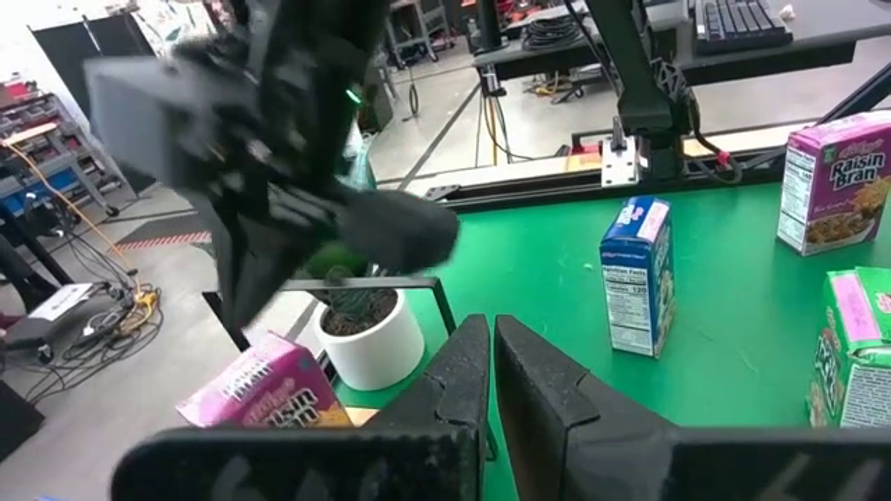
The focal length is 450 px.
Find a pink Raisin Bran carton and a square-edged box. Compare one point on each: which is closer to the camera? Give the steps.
Pink Raisin Bran carton: pixel (837, 180), depth ≈ 41.2 cm
Square-edged box: pixel (635, 244), depth ≈ 34.8 cm
Depths: 34.8 < 41.2
Closer to the camera: square-edged box
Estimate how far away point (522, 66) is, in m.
1.048
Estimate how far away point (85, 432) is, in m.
1.840
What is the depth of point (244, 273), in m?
0.229
